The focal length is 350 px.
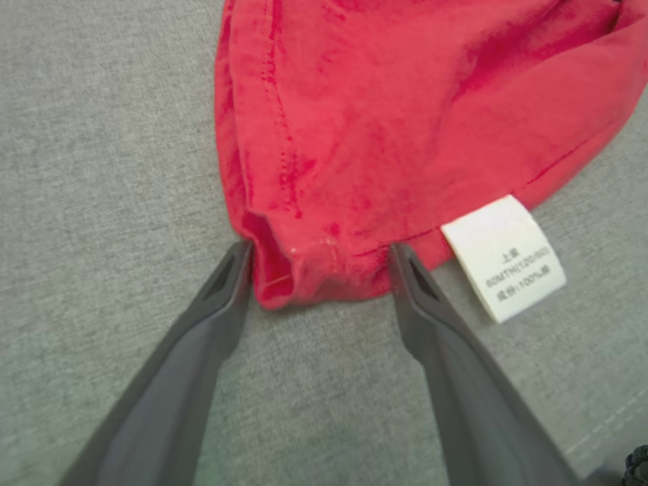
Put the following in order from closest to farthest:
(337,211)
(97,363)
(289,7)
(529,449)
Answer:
1. (529,449)
2. (97,363)
3. (337,211)
4. (289,7)

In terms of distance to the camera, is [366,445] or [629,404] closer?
[366,445]

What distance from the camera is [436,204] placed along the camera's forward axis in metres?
0.109

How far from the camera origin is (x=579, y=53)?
0.139m

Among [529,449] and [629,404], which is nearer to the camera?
[529,449]

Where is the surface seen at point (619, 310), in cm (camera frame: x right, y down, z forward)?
(10.4, 2.4, 12.4)

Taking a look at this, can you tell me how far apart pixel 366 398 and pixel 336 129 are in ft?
0.277

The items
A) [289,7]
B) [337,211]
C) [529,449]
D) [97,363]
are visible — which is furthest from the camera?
[289,7]

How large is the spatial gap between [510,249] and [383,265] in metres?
0.036

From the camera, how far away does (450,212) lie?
0.110 metres

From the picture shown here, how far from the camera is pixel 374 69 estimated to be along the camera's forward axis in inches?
5.02

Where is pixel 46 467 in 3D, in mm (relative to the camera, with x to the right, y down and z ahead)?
(-62, 51, 72)

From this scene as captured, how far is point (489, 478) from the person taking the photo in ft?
0.175

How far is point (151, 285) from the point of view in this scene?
9.0 centimetres

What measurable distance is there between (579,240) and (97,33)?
0.646 feet

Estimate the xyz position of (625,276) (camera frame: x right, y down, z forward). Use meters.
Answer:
(0.111, 0.012, 0.129)

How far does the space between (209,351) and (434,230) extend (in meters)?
0.074

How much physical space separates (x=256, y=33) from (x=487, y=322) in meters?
0.127

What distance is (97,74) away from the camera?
0.113 m

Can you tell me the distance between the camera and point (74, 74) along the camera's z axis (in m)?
0.112

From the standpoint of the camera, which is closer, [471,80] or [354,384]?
[354,384]

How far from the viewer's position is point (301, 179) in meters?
0.108

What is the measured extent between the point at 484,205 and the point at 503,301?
1.24 inches
